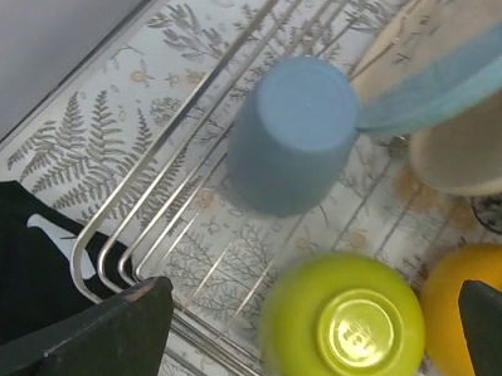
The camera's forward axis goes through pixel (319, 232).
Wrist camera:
Prompt: Using camera axes x right, y down, z forward, what displacement in centimetres would take the gripper's fingertips to the light-blue cup?
Response: (-1.1, -6.6, 9.3)

